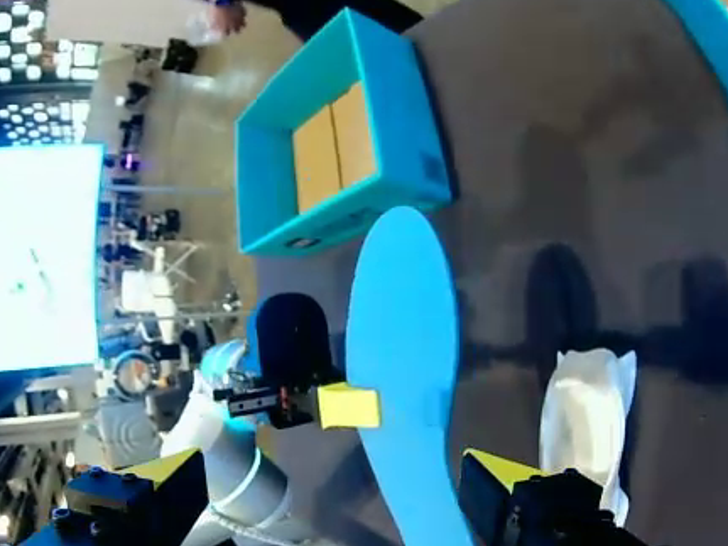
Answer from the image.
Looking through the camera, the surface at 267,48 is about 106.5 inches away.
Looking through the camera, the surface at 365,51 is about 16.0 inches away.
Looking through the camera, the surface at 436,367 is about 6.7 inches away.
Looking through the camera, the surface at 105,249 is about 186.6 inches away.
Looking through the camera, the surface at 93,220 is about 47.1 inches away.
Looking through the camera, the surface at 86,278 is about 48.3 inches away.
